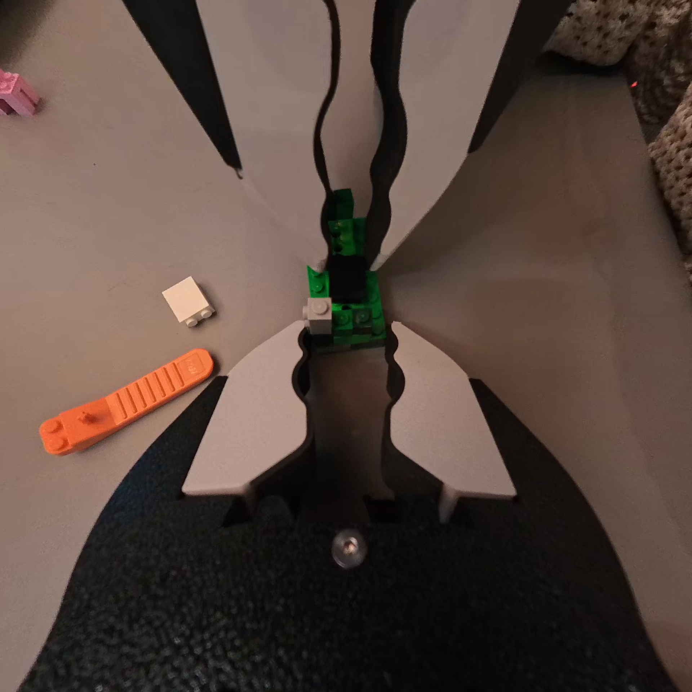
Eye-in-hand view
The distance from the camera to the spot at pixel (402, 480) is seven centimetres.
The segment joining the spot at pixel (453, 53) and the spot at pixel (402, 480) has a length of ten centimetres.
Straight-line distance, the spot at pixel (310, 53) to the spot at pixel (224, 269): eleven centimetres.
